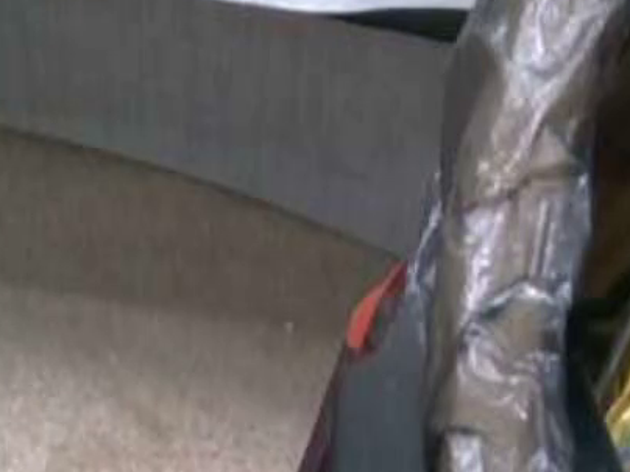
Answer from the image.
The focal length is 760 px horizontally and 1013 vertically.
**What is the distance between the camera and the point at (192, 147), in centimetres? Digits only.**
60.7

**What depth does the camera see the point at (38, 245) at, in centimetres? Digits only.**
57.6

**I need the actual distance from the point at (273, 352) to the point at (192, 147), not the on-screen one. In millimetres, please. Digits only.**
143

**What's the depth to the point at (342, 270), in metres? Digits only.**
0.601

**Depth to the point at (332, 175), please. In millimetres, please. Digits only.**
581

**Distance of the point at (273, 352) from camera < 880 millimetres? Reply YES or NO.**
YES

